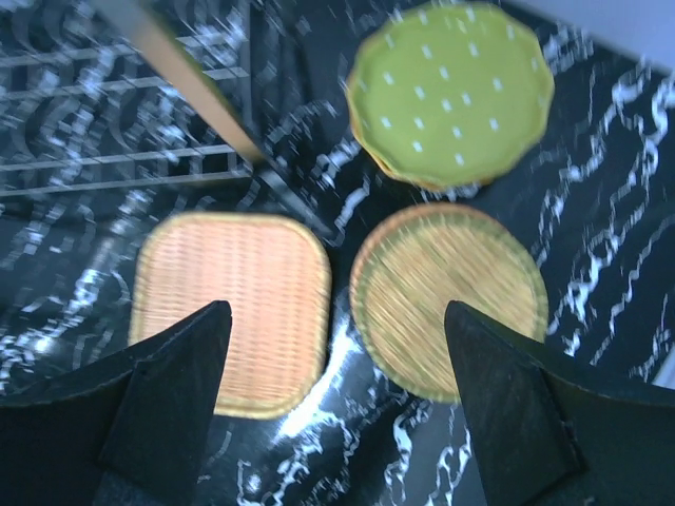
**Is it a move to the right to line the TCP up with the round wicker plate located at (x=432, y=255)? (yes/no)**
yes

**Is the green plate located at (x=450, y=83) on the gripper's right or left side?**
right

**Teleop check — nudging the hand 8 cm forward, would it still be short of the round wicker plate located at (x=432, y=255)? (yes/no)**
yes

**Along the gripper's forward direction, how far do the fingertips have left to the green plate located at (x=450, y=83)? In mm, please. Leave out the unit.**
325

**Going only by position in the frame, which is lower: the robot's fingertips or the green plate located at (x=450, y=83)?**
the robot's fingertips

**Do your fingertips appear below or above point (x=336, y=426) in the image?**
above

